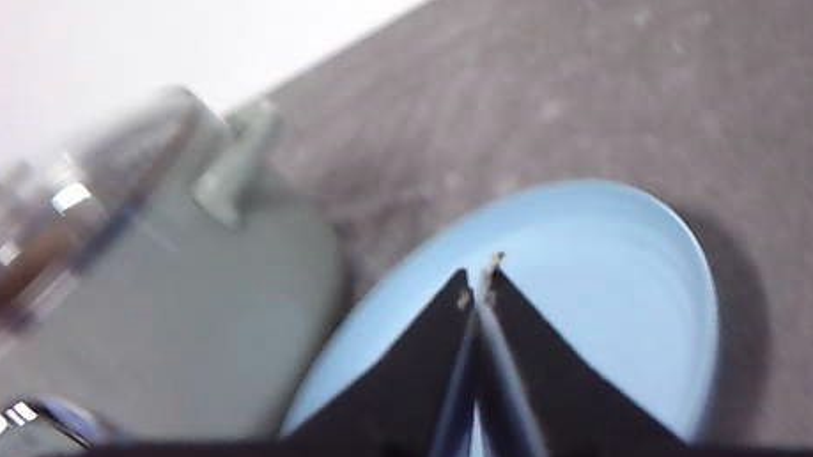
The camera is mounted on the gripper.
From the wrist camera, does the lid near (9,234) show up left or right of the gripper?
left
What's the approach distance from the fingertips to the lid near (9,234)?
0.245 m
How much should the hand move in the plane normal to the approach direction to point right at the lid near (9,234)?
left 0.236 m, down 0.121 m
